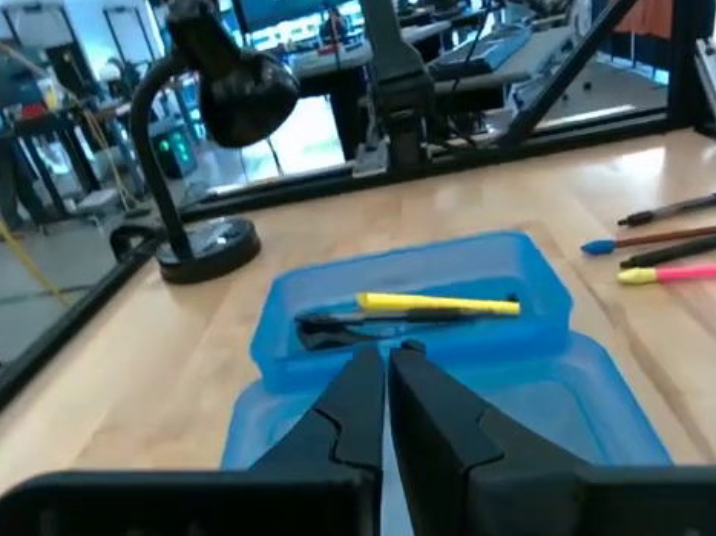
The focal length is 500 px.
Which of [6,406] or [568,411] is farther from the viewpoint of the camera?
[6,406]

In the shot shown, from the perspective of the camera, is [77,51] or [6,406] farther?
[77,51]

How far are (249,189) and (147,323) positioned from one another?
36.0 centimetres

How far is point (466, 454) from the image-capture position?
63 millimetres

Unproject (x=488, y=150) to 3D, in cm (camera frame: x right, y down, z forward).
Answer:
(17.9, -16.2, 69.9)

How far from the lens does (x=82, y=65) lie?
12.975 ft

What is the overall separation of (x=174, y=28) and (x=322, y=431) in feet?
1.71

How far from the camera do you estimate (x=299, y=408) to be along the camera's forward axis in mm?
314

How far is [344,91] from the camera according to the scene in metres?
1.07

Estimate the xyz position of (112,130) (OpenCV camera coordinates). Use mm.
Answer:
(-2098, -1172, 4135)

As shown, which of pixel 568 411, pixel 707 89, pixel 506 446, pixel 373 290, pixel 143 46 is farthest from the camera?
pixel 143 46

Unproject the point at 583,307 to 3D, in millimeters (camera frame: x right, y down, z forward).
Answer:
(165, 29, 371)

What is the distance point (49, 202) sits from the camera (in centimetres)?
400.6

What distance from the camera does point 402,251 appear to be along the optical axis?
1.420 ft

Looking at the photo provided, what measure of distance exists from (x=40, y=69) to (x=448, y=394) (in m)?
4.52

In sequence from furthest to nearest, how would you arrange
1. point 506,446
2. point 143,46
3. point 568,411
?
point 143,46 > point 568,411 > point 506,446

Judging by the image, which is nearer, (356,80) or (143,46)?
(356,80)

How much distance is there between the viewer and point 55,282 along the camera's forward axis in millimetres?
2982

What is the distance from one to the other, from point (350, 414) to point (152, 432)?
324 mm

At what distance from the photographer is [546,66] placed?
1.00m

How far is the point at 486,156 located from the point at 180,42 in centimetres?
42.0

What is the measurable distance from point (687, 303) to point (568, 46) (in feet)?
3.15

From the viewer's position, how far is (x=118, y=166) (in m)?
4.17
